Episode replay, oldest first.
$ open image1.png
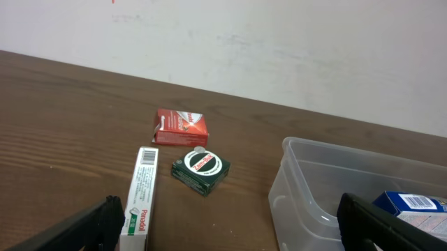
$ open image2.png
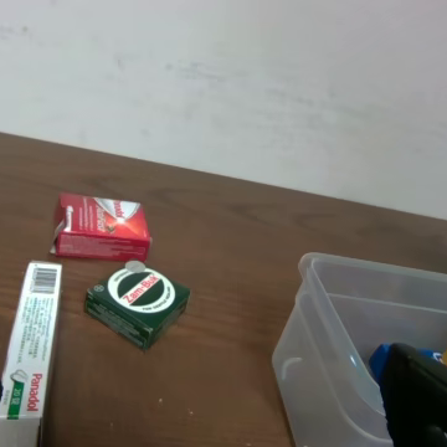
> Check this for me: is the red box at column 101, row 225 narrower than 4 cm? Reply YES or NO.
NO.
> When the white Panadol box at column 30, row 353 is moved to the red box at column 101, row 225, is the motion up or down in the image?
up
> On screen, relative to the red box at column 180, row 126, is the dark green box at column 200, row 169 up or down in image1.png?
down
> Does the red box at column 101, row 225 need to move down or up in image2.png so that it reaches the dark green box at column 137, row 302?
down
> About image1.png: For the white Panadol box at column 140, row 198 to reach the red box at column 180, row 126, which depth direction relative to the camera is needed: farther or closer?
farther
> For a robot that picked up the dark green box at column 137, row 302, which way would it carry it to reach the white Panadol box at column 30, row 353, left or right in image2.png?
left
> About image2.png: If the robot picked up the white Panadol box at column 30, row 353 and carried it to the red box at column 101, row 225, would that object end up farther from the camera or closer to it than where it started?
farther
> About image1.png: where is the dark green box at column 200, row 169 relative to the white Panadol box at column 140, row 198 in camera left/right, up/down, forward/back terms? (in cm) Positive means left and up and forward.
[-5.0, +1.2, +9.4]
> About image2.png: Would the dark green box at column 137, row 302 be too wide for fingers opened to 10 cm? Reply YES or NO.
NO.
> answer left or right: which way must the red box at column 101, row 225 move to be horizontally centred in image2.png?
right
